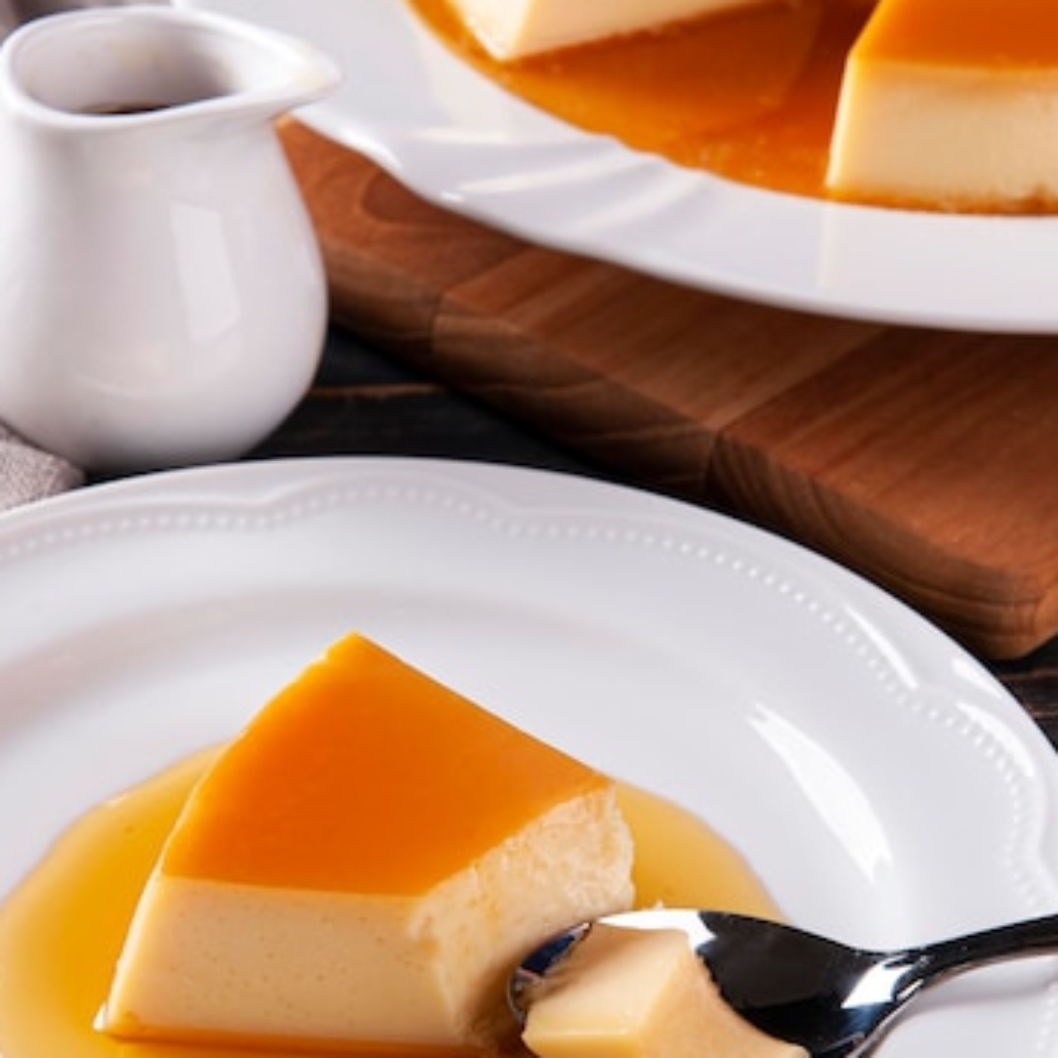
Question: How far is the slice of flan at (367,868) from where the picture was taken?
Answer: It's about 60.1cm away.

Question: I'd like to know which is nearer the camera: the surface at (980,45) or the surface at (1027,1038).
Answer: The surface at (1027,1038) is closer.

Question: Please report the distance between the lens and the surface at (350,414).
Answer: 78.1cm or so.

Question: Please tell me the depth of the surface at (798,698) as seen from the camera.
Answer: The camera is 66.8cm from the surface at (798,698).

